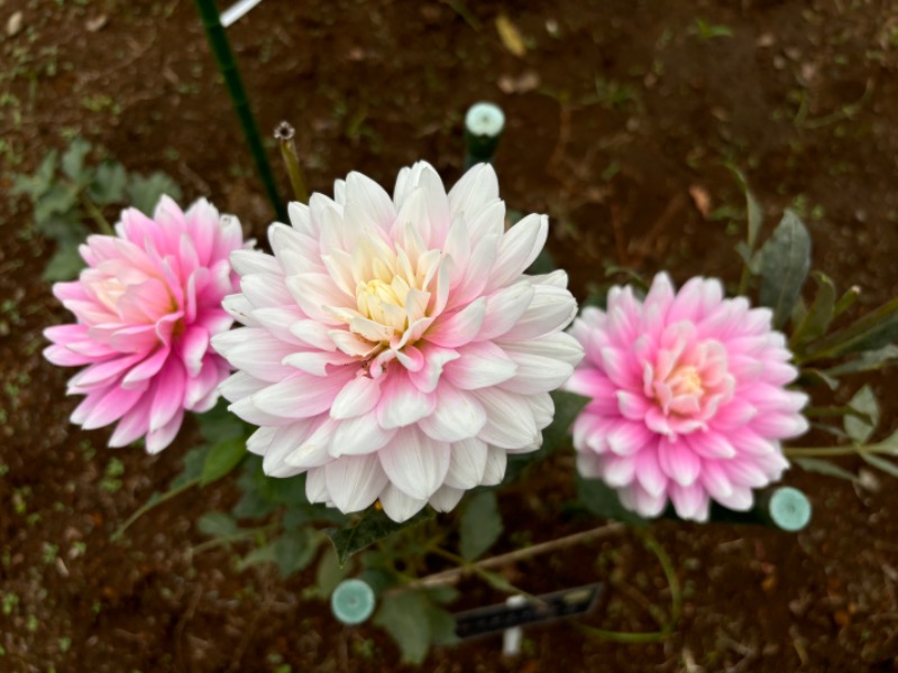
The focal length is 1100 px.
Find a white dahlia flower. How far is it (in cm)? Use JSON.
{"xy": [399, 343], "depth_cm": 40.9}
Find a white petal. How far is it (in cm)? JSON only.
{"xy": [415, 462], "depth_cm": 40.1}
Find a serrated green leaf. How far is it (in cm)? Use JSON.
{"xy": [785, 267], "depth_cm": 55.3}
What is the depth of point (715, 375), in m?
0.510
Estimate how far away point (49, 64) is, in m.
0.791
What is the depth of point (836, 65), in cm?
82.7
